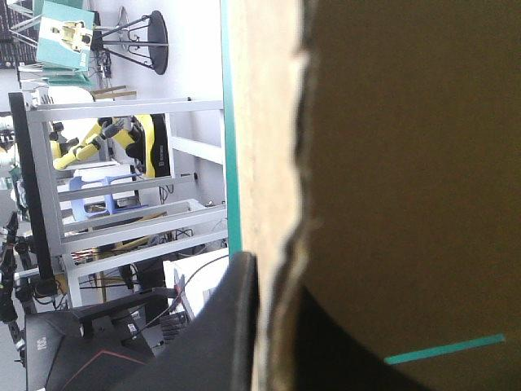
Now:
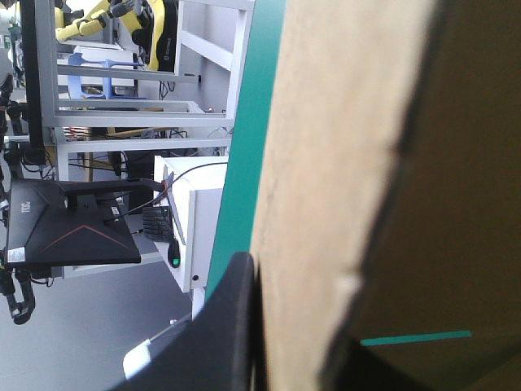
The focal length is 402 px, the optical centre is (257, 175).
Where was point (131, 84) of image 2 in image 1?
[132, 194]
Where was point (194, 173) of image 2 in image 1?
[204, 271]
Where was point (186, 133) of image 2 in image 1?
[192, 231]
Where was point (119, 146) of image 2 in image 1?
[128, 259]
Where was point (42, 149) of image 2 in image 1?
[53, 279]
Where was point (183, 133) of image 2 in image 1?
[189, 232]
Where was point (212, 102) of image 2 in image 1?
[212, 195]
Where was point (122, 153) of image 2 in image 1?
[132, 265]
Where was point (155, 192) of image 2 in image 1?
[169, 299]
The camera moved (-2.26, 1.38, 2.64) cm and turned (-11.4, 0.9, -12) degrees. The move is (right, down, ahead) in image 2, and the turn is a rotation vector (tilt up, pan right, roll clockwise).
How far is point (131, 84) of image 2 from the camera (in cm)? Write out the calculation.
In image 1: (132, 194)
Lens distortion: small
Without the rotation = (132, 194) rotated by (11.4, -0.9, 12) degrees = (130, 86)
Shift in y = 86 - 84 = 2 px, too small to triangulate
Depth by eye: about 368.0 cm
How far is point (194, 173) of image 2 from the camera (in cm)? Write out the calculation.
In image 1: (204, 271)
Lens distortion: small
Without the rotation = (204, 271) rotated by (11.4, -0.9, 12) degrees = (189, 177)
Shift in x = 189 - 194 = -5 px, too small to triangulate
Depth by eye: about 172.0 cm
